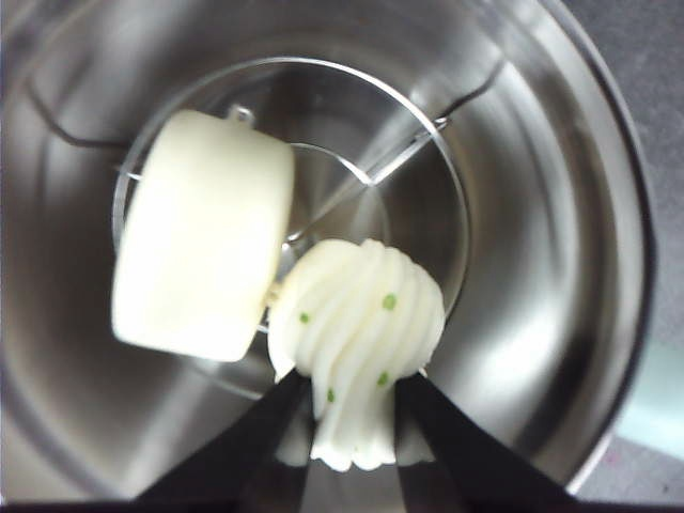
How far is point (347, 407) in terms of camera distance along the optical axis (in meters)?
0.108

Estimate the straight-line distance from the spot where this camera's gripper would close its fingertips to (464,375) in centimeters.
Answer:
6.0

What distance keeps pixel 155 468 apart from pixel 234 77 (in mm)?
127

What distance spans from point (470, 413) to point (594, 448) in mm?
42

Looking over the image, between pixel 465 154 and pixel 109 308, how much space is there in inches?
5.15

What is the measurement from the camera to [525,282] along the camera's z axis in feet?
0.522

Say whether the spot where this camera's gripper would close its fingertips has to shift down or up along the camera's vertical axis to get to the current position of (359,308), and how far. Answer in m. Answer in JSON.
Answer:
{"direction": "up", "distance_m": 0.017}

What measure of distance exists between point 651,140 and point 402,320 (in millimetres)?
178

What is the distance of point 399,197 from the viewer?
0.242 metres

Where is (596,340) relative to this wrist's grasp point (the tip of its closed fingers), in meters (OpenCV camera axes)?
(0.066, -0.006, 0.010)

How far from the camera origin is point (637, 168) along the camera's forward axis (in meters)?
0.143

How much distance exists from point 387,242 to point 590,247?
111mm

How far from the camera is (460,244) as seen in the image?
0.613 feet

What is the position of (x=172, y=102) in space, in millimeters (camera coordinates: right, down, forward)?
(-58, -50, 159)

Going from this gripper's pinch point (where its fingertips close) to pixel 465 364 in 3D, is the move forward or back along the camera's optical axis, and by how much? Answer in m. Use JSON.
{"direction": "forward", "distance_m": 0.047}

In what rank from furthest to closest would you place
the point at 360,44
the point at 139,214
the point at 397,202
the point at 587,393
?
1. the point at 397,202
2. the point at 360,44
3. the point at 587,393
4. the point at 139,214

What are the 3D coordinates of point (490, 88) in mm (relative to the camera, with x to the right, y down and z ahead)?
(45, -54, 156)

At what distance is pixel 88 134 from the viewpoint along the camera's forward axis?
14.8 centimetres

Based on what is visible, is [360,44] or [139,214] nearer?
[139,214]

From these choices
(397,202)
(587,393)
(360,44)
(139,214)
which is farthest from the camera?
(397,202)

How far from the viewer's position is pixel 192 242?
0.108 m

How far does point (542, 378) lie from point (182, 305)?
0.342 feet

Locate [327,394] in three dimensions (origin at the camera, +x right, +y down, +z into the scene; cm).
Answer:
(-0.5, 3.2, 10.9)

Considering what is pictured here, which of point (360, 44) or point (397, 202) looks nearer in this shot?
point (360, 44)

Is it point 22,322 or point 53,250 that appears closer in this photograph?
point 22,322

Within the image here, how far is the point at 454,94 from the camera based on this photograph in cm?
16.4

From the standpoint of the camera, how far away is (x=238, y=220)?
0.110 metres
